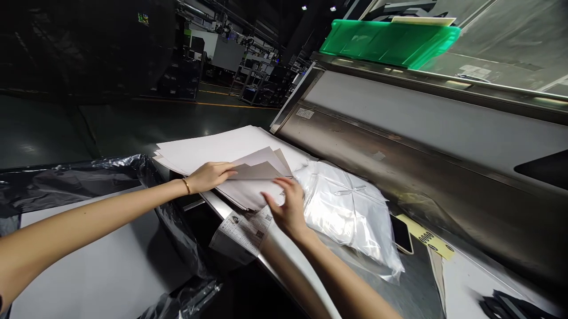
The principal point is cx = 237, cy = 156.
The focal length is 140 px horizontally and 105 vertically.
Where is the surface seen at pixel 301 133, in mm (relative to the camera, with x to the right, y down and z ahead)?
(305, -149, 671)

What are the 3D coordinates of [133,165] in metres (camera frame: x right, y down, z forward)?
(-0.375, 0.043, 0.504)

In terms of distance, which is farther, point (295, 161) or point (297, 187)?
point (295, 161)

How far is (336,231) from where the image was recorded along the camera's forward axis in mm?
316

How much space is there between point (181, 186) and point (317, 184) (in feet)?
1.213

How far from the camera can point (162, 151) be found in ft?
1.238

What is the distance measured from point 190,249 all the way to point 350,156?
704 mm

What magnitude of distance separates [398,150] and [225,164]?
639 millimetres

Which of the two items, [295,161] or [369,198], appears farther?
[295,161]

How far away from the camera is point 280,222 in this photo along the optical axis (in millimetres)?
229

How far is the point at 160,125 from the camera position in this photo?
1863mm

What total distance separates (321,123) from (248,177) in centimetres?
50.8

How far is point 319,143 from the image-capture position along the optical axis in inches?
25.19

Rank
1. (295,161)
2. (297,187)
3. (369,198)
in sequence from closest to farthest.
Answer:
1. (297,187)
2. (369,198)
3. (295,161)

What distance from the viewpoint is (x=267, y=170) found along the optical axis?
29.4 cm

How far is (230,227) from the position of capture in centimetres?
27.7

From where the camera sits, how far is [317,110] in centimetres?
58.6

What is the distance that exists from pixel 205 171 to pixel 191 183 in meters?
0.034

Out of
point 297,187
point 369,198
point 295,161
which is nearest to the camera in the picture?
point 297,187

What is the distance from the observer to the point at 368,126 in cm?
51.1

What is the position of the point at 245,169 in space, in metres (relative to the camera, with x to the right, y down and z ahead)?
(0.016, 0.033, 0.275)

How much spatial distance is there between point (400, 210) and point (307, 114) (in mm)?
586
